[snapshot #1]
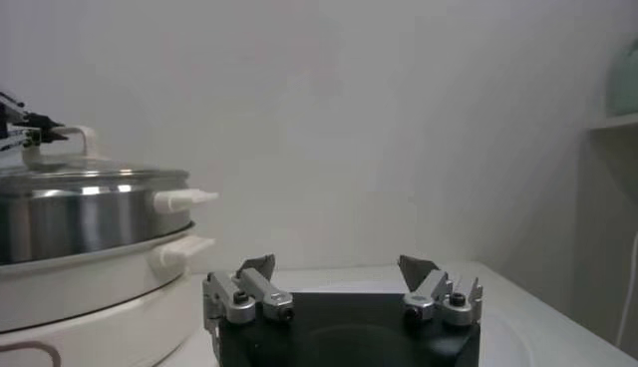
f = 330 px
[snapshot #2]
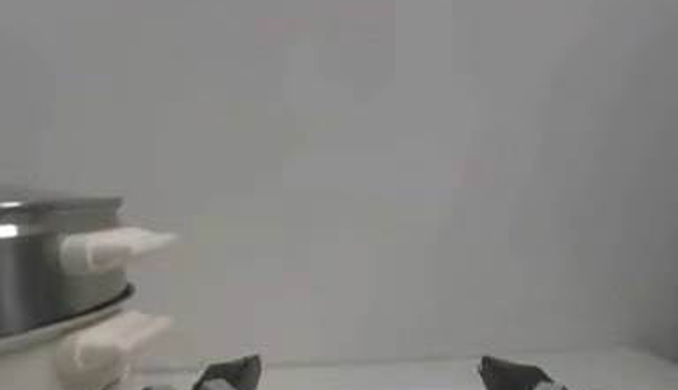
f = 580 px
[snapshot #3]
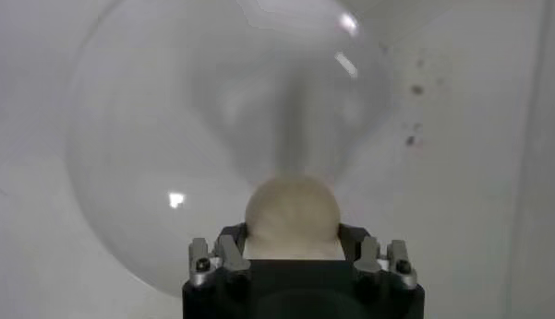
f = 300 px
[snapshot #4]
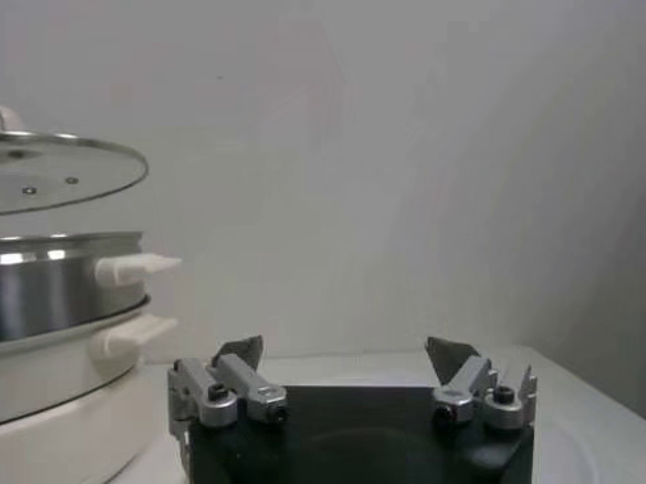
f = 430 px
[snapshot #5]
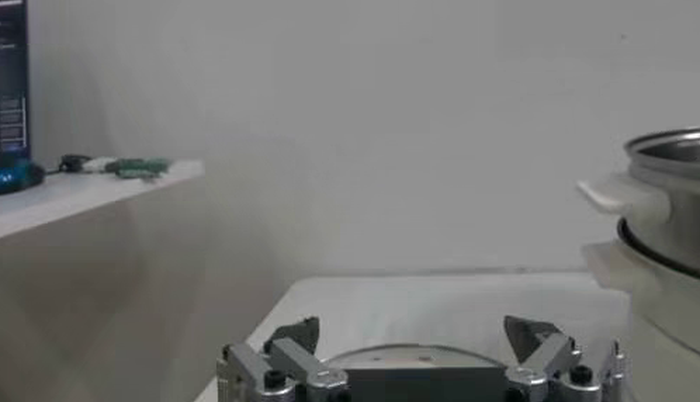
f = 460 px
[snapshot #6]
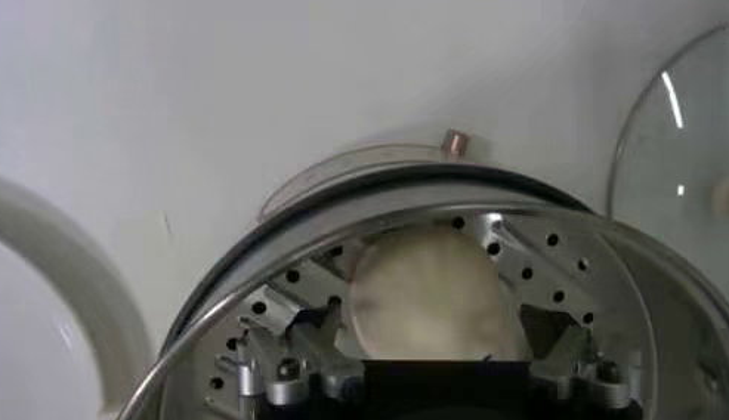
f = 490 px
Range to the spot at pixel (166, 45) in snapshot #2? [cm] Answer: 69.2 cm
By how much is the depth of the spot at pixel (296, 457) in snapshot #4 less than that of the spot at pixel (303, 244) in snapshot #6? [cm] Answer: 8.2 cm
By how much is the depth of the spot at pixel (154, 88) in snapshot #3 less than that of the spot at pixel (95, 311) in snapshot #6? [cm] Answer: 10.9 cm
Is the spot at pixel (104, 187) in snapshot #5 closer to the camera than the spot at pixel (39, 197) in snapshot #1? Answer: nope
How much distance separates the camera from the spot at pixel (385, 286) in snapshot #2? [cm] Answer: 69.2 cm
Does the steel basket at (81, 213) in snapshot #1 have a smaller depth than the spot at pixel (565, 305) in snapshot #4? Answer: yep
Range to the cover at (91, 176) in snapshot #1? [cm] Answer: 30.5 cm
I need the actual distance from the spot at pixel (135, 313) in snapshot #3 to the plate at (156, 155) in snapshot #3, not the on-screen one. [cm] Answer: 16.3 cm
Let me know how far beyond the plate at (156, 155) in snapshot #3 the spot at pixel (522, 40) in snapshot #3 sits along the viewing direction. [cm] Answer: 5.0 cm
